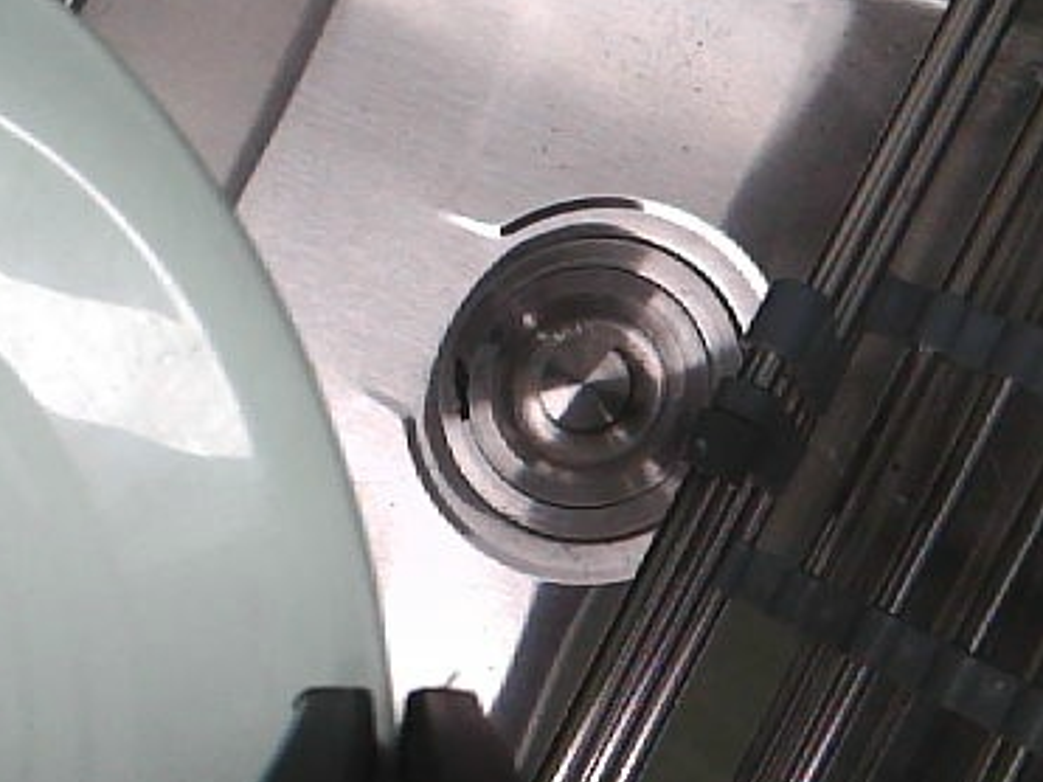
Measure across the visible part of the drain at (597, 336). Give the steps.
Physical size: about 13.7 cm
Edges: (494, 553), (657, 210)
Apparent size = sqrt((657 - 494)^2 + (553 - 210)^2) = 380 px
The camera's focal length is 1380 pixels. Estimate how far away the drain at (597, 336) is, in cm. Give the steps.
Distance from the camera = focal length * physical size / apparent size = 1380 * 13.7 / 380 = 49.8 cm
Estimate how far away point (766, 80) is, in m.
0.488
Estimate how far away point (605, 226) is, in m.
0.505
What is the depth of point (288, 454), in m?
0.136
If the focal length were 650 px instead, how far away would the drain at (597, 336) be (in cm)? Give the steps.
Distance from the camera = focal length * physical size / apparent size = 650 * 13.7 / 380 = 23.4 cm
